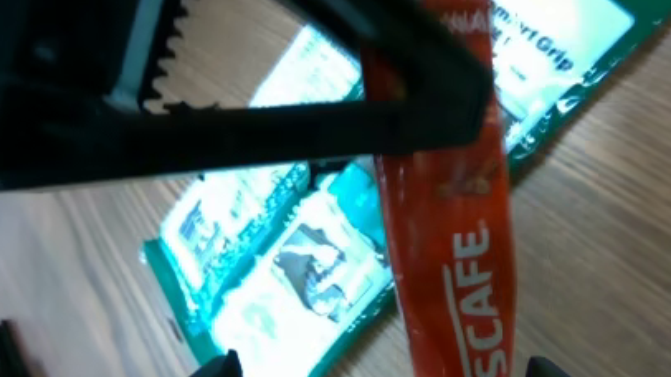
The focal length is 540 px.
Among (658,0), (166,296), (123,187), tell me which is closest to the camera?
(658,0)

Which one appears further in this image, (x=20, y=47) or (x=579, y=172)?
(x=579, y=172)

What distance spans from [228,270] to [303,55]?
0.387ft

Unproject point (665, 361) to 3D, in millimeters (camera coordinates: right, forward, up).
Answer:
(108, 166, -57)

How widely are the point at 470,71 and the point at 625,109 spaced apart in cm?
11.7

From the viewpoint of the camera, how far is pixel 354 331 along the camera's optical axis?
234mm

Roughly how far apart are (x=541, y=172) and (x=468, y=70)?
118 millimetres

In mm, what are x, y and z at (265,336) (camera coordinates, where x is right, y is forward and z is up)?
(-34, 269, -73)

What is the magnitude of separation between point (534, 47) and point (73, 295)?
14.66 inches

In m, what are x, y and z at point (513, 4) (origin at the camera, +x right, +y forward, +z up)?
(0.068, 0.199, 0.070)

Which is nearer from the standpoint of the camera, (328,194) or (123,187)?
(328,194)

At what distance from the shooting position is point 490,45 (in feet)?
0.333

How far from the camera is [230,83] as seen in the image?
0.327m

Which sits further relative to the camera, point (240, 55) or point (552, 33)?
point (240, 55)

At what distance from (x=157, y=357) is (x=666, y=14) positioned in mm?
324

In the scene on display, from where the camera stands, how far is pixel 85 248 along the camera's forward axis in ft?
1.354

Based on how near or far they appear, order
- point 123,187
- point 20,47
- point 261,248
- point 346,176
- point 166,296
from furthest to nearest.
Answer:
point 123,187 > point 166,296 > point 261,248 > point 346,176 > point 20,47

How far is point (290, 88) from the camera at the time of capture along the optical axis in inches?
10.76

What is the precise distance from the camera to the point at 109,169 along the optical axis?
0.251 ft

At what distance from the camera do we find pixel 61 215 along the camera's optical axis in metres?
0.442

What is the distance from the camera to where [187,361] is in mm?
322

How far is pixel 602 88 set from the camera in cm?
18.9
